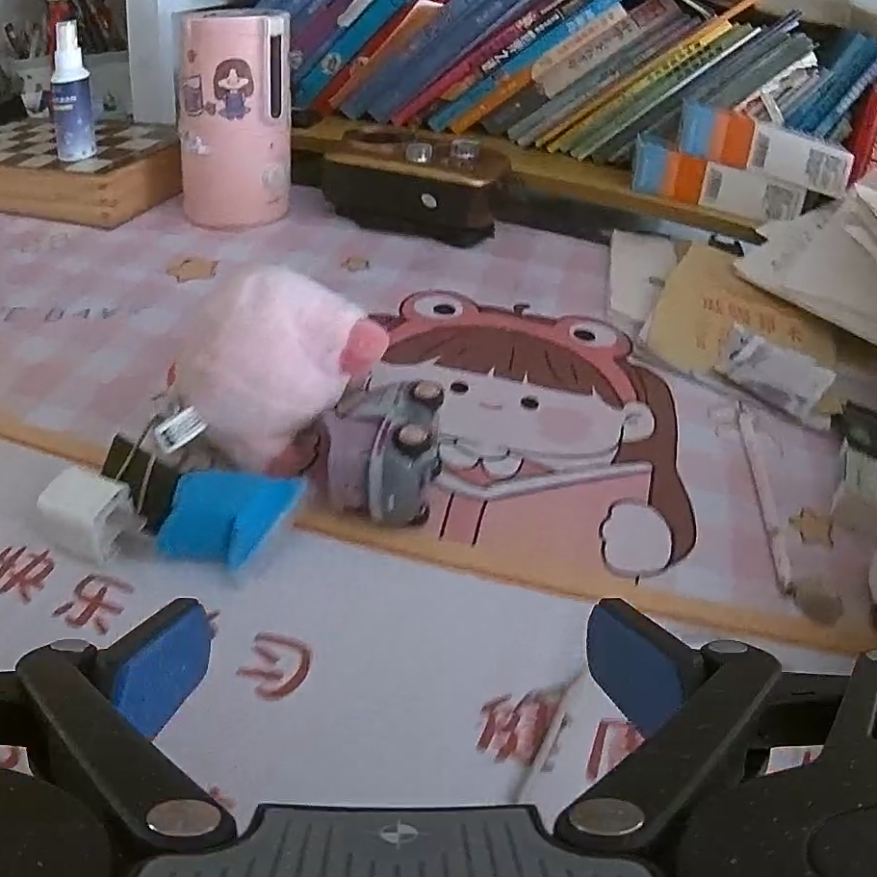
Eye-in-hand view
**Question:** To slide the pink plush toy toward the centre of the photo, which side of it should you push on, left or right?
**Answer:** left

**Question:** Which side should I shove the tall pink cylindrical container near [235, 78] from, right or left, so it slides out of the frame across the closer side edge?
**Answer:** right

